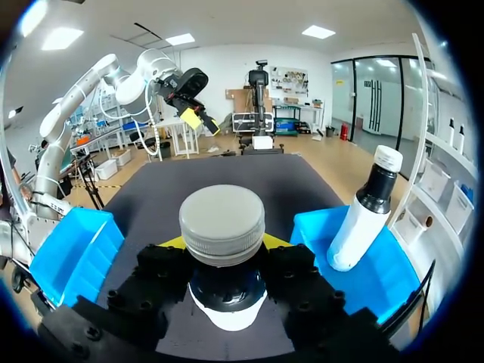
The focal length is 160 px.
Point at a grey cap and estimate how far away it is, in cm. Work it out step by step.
Location: (222, 219)
Endpoints: (180, 228), (265, 223)
Apparent span = sqrt((265 - 180)^2 + (228 - 223)^2) = 85 px
True span ≈ 4.2 cm
Distance from the camera = focal length * true span / apparent span = 160 * 4.2 / 85 = 7.9 cm
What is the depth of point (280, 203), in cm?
37.1
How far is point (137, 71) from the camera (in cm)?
34.4
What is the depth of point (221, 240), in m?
0.07
